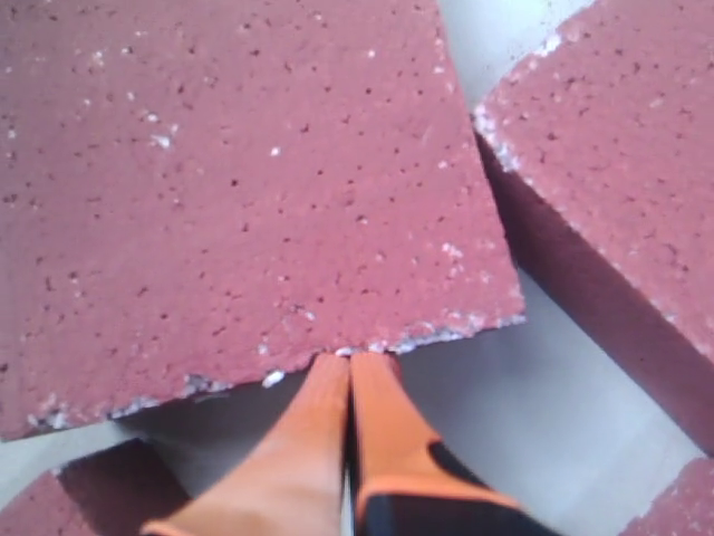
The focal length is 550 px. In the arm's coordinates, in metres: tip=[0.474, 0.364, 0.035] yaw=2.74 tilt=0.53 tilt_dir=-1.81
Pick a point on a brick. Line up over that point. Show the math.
Brick: at (105, 494)
Where the gripper would land: (354, 389)
Offset right in the image ~ -0.058 m
Offset up in the image ~ -0.025 m
Image right, in the arm's axes = (cos(yaw), sin(yaw)) = (cos(2.74), sin(2.74)) = (-0.920, 0.391)
Image up, in the arm's axes = (-sin(yaw), cos(yaw)) = (-0.391, -0.920)
Move = offset right * image right + offset up * image up = -0.058 * (-0.920, 0.391) + (-0.025) * (-0.391, -0.920) = (0.063, 0.000) m
Target = tip + move = (0.474, 0.364) + (0.063, 0.000) = (0.537, 0.364) m
Distance to move = sqrt(0.063**2 + 0.000**2) = 0.063 m
Lined up to begin with (within 0.02 m)? 0.063 >= 0.02, so no
